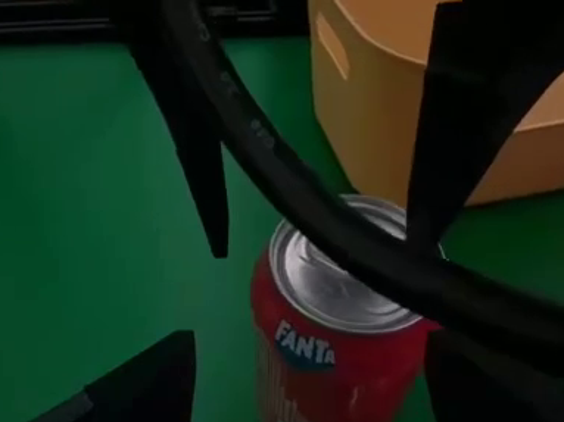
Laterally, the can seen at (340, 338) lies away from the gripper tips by 15 mm right.
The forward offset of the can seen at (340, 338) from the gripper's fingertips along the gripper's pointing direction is 30 mm.
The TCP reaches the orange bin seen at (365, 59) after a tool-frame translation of 47 mm right, 70 mm up and 173 mm forward.
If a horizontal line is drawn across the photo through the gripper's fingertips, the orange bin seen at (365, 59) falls above it.
